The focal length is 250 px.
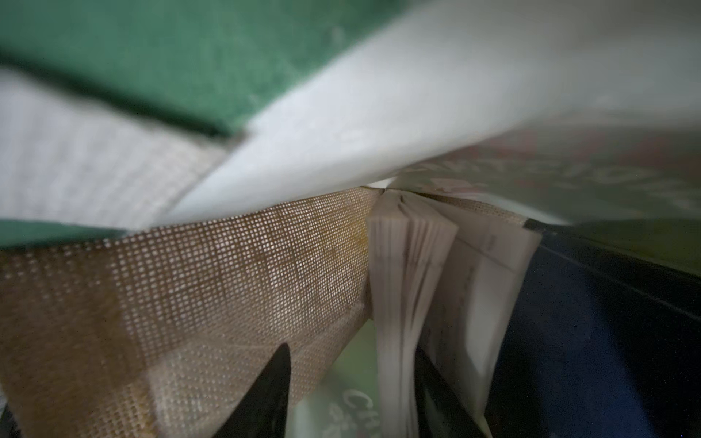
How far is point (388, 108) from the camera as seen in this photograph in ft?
0.160

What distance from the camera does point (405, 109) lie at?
4.9 centimetres

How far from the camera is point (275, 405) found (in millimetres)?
74

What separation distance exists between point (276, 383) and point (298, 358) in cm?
7.9

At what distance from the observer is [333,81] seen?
0.145 ft

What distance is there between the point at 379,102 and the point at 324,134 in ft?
0.040

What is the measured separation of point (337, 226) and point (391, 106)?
0.397 ft

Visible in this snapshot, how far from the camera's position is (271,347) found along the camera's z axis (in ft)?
0.414

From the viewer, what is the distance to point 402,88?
47mm

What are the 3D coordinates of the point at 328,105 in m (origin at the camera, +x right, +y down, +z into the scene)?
(-0.004, -0.020, 0.047)

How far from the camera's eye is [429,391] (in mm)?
71

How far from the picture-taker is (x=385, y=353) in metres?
0.094

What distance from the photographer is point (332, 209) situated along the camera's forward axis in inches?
6.45

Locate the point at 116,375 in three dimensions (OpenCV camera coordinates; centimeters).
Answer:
(-7.7, 4.9, 8.2)

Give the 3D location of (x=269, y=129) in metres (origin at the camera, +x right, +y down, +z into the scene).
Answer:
(-0.015, -0.016, 0.048)
